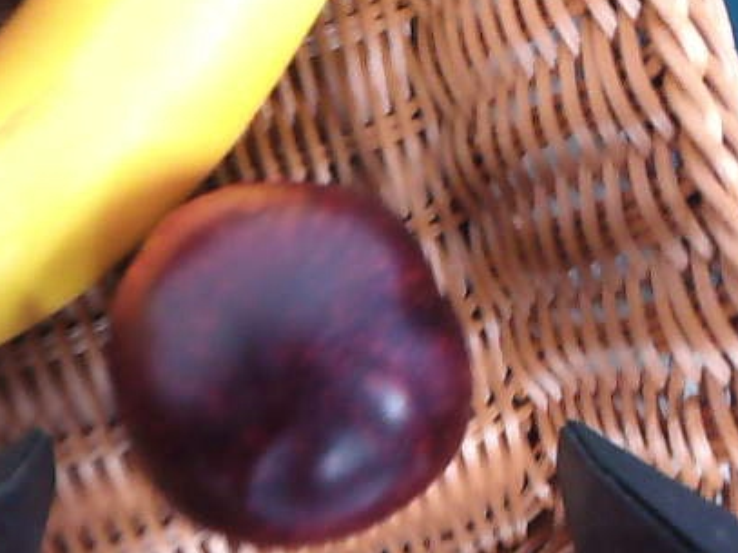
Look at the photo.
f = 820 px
**Question:** Locate a yellow banana with one point.
**Answer:** <22, 160>

**Question:** Where in the image do you see the basket, and how far from the camera (in millimetres)?
**Answer:** <588, 176>, 151 mm

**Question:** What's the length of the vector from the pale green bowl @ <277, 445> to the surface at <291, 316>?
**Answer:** no pale green bowl in view

